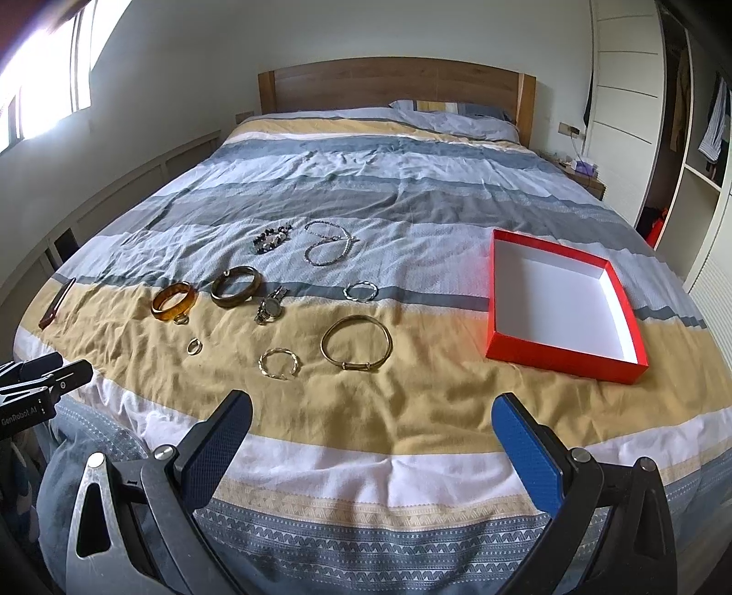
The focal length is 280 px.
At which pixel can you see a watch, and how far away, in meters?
[270,308], 0.317 meters

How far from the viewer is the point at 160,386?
0.232m

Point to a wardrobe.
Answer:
(627, 105)

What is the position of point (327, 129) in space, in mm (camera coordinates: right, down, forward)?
(-227, -939, 1219)

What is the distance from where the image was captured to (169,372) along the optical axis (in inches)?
9.54

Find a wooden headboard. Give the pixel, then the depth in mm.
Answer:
(393, 82), 1341 mm

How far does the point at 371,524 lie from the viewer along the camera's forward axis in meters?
0.154

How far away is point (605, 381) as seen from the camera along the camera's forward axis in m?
0.228

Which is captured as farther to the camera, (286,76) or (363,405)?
(286,76)

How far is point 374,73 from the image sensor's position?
1312 mm

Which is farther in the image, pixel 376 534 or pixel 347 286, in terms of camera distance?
pixel 347 286

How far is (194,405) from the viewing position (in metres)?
0.222

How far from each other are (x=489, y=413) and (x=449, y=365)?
0.061m

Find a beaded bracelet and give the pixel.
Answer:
(270, 240)

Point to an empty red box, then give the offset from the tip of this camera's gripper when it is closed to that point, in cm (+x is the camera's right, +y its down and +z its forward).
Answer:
[562, 361], offset (18.5, 1.1, 9.8)

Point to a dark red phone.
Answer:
(56,303)

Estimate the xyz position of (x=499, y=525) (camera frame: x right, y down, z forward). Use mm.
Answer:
(87, 145, 137)

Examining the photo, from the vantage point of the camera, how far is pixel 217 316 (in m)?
0.311

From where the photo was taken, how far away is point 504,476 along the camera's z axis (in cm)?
18.2

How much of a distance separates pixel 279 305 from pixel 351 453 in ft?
0.623

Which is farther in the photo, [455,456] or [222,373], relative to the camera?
[222,373]

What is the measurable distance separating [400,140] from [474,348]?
3.593 feet

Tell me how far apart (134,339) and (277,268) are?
0.746 feet
